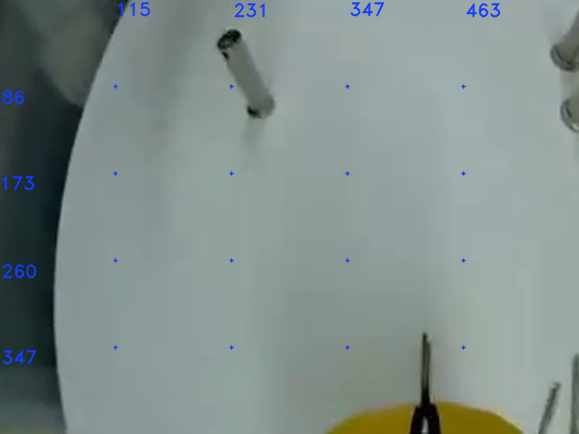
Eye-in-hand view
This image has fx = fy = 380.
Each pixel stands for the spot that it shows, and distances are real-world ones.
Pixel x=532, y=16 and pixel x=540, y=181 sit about 14.4 cm from each other.
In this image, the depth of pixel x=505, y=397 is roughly 14.9 cm.
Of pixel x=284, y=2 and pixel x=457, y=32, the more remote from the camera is pixel x=284, y=2.
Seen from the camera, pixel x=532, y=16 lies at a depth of 21.2 cm.
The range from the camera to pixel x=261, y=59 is 24.5 cm.
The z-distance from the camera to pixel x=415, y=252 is 18.3 cm.
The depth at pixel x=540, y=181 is 17.6 cm.
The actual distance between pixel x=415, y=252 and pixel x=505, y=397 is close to 9.0 cm.
